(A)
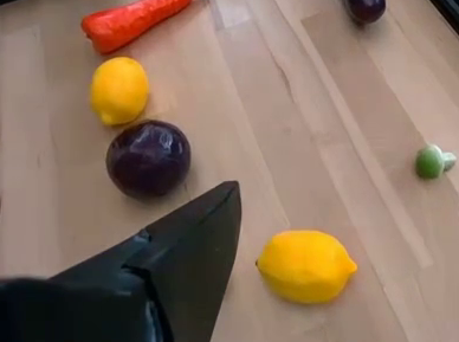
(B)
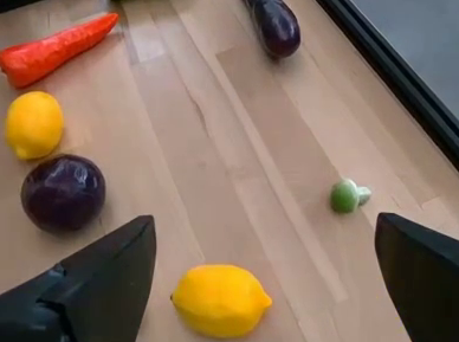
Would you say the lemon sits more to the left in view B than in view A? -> yes
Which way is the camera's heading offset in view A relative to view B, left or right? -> left
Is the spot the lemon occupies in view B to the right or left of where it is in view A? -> left
